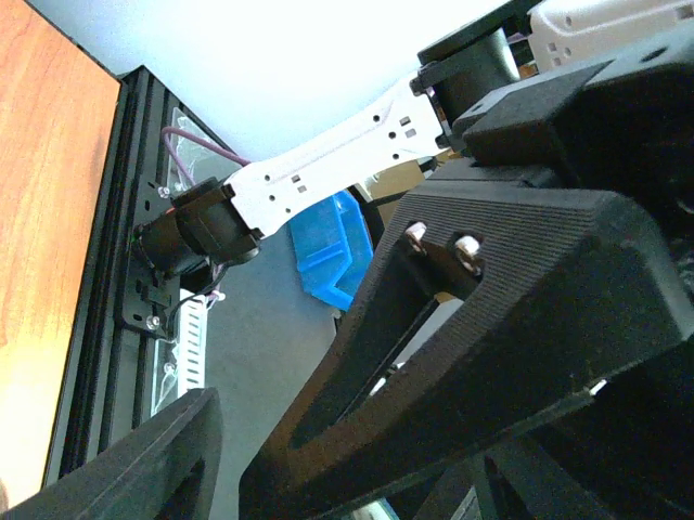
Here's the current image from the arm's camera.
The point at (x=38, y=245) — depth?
about 0.363 meters
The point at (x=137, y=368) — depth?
about 0.409 meters
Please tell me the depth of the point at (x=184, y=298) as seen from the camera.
about 0.491 meters
